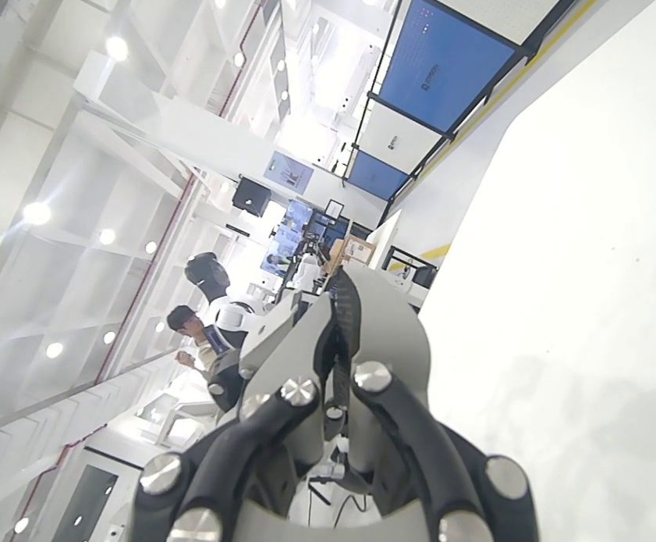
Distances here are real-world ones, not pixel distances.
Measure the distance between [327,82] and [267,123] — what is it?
52.08 inches

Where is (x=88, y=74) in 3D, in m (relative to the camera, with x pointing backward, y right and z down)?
(-4.729, -2.954, -2.431)

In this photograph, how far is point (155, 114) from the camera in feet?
16.940

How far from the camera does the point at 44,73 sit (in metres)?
4.775

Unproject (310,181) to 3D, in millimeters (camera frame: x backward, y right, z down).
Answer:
(-5589, -204, -1367)

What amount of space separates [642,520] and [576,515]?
38 mm

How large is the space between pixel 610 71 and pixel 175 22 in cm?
682.1

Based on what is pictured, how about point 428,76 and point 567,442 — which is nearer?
point 567,442

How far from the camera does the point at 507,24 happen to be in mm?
2645

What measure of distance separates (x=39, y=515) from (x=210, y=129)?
248.26 inches

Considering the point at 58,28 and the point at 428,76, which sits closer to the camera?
the point at 428,76

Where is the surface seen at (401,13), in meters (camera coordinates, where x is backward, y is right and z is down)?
(-3.003, 0.629, -2.080)

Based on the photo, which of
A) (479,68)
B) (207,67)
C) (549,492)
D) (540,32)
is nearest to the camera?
(549,492)

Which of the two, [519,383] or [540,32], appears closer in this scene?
[519,383]

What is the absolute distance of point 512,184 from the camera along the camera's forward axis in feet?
1.638

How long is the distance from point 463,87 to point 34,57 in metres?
5.221

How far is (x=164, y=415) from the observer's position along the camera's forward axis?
6.576m

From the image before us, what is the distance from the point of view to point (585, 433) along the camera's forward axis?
0.696ft

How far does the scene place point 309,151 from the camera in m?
6.829

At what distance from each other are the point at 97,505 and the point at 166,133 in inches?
228.68

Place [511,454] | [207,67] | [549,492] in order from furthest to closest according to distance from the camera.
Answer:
[207,67], [511,454], [549,492]

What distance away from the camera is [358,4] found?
6.139 m

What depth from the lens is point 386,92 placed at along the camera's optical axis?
3.885 m
